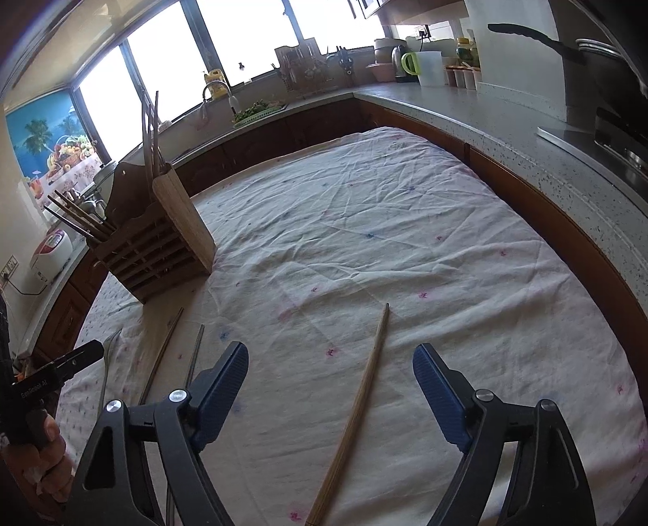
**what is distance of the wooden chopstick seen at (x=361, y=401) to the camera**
Maybe 14.4 centimetres.

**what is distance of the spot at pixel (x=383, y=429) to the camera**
Maybe 12.7 centimetres.

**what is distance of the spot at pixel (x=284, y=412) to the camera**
Maybe 15.2 centimetres.

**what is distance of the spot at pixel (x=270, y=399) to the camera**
Maybe 16.1 centimetres.

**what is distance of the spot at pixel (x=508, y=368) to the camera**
Maybe 12.3 centimetres.

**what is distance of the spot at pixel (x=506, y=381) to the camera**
Maybe 11.9 centimetres.

